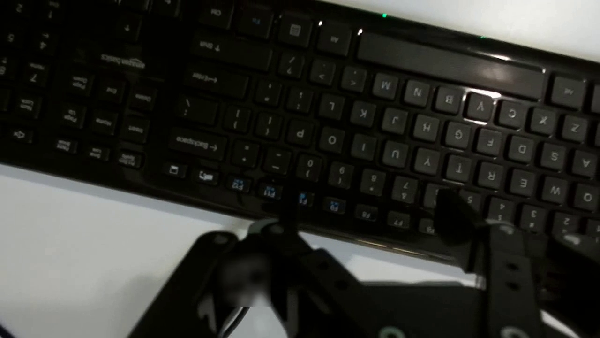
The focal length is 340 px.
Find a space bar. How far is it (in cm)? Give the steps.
Location: (450, 63)
Endpoints: (359, 45), (545, 87)
Size in the image = √((545 - 359)² + (87 - 45)²) = 191 px
Actual size ≈ 11.1 cm
Depth = focal length × actual size / size in the image = 340 × 11.1 / 191 = 19.8 cm
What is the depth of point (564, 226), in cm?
19.8
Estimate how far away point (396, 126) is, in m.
0.20
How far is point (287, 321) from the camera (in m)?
0.11
